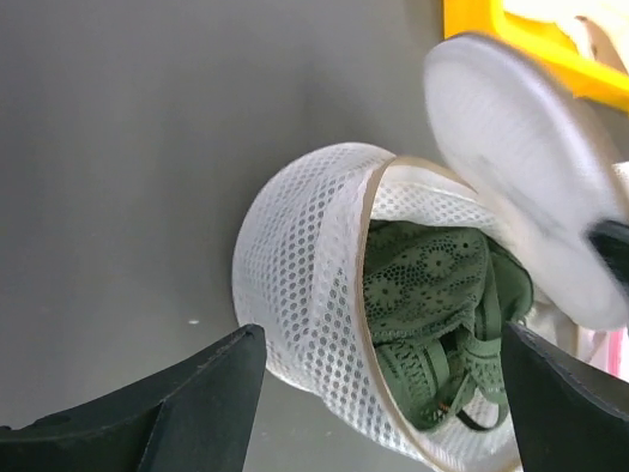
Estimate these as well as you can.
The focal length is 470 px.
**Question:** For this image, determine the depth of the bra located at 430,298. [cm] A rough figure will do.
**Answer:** I'd estimate 21 cm.

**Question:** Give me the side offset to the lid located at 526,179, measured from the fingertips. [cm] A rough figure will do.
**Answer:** I'd say 6 cm to the right.

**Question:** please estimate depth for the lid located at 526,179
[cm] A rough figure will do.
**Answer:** Close to 18 cm.

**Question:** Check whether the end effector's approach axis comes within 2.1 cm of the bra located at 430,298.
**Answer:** No.

